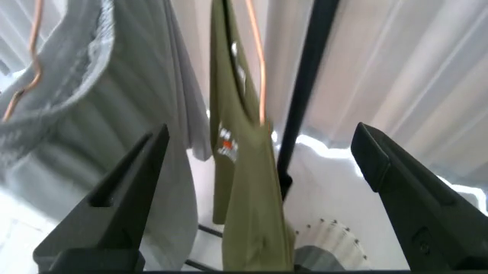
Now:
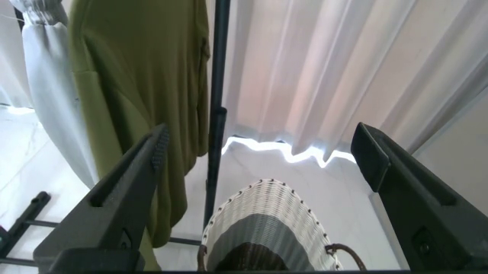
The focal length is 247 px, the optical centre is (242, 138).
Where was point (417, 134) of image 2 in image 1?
out of view
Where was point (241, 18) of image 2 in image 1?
hidden
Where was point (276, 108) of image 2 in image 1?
[356, 115]
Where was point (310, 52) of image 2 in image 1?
[413, 61]
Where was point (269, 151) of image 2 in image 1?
[340, 159]
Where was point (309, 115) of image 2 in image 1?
[395, 130]
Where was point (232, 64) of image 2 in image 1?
hidden
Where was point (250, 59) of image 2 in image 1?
[334, 62]
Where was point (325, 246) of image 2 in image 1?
out of view
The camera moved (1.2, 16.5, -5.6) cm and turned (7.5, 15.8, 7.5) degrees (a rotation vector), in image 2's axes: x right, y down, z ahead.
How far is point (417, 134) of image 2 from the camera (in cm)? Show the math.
In image 1: out of view, so can't triangulate
Depth by eye ≈ 114.0 cm
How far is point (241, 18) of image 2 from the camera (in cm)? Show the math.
In image 1: hidden, so can't triangulate
Depth by eye ≈ 96.4 cm
